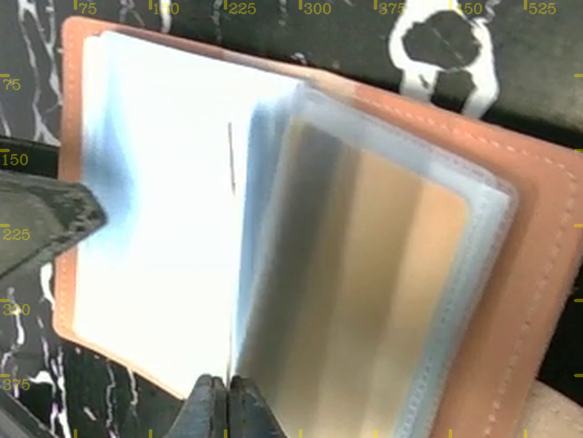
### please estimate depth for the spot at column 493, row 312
133 millimetres.

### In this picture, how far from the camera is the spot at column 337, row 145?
155 millimetres.

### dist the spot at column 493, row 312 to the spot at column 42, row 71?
191 millimetres.

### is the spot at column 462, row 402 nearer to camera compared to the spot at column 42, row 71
Yes.

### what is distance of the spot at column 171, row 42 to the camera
198 millimetres.

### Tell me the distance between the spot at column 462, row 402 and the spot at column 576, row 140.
53 millimetres.

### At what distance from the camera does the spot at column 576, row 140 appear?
134 millimetres.

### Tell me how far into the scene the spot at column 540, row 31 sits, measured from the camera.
136 millimetres.

